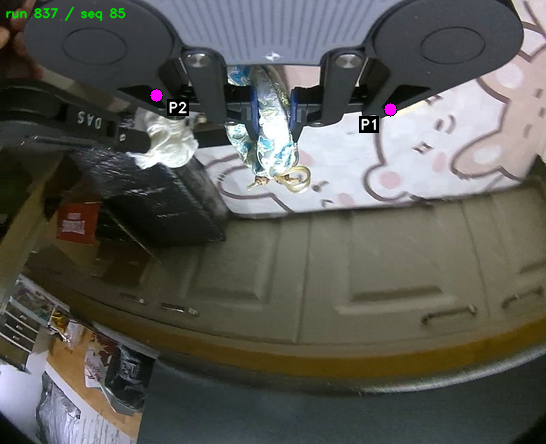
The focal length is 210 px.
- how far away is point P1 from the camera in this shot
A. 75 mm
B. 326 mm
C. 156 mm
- A
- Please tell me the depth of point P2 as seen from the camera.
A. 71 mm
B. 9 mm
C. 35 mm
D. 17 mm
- A
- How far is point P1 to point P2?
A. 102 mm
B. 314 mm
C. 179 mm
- A
